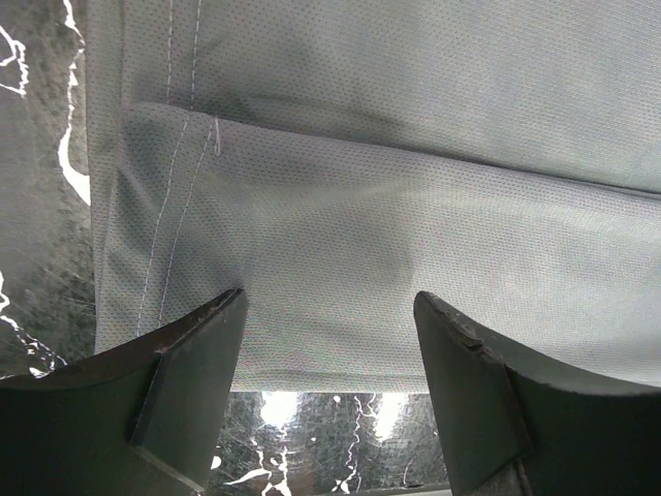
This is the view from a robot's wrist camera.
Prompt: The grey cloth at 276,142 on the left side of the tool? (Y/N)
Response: Y

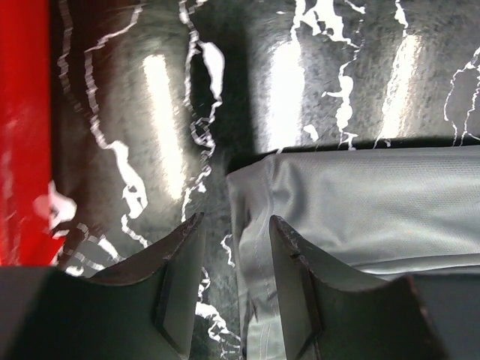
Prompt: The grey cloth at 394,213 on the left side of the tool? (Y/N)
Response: N

